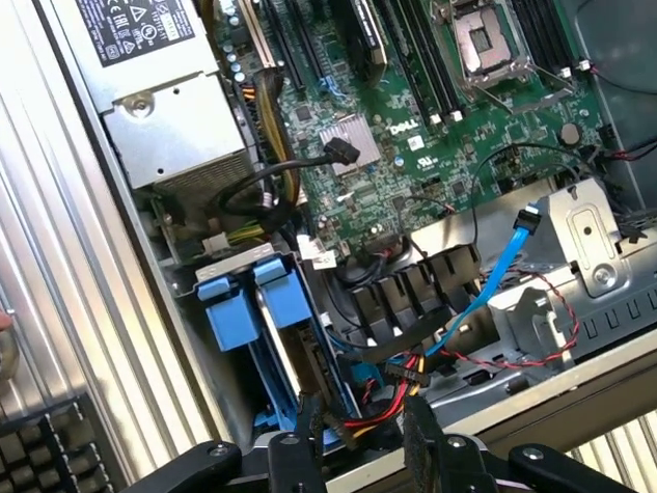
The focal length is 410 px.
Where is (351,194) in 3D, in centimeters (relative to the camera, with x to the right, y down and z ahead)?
(2.1, -4.7, 37.4)

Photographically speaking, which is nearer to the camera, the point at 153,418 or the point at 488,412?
the point at 488,412

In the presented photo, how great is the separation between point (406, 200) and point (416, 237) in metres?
0.04

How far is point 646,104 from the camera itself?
14.09 inches

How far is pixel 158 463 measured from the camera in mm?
374

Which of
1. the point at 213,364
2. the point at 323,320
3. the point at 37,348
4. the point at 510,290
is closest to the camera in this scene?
the point at 213,364

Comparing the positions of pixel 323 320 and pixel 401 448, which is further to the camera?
pixel 323 320

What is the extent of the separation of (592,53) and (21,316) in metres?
0.59

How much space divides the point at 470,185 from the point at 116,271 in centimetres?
34.0

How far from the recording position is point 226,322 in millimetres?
226

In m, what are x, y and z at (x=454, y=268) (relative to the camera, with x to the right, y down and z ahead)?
(0.094, 0.016, 0.304)

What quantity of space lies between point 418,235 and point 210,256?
0.20m

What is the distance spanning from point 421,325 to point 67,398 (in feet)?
1.10

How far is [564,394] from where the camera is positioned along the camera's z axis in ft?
0.76

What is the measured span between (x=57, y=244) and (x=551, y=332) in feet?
1.34

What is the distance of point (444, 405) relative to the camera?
0.27 m

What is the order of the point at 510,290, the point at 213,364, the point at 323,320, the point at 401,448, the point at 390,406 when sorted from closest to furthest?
the point at 390,406 → the point at 401,448 → the point at 213,364 → the point at 323,320 → the point at 510,290

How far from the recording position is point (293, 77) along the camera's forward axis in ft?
1.19

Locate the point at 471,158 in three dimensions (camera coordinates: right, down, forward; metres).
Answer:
(0.136, -0.084, 0.387)

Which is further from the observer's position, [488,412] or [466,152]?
[466,152]

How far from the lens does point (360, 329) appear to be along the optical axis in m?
0.30

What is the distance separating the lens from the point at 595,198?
30.9 centimetres

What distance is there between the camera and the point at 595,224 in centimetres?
30.9
